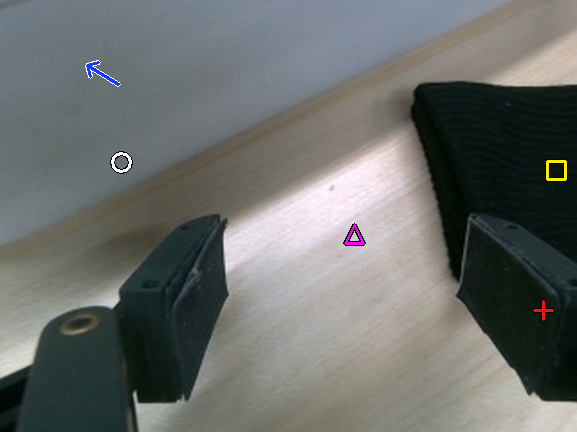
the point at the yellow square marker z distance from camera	14.2 centimetres
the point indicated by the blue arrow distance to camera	7.6 centimetres
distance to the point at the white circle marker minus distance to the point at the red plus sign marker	4.3 centimetres
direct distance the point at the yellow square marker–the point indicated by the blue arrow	15.5 centimetres
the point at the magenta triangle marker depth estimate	13.2 centimetres
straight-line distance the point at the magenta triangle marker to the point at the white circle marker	7.5 centimetres
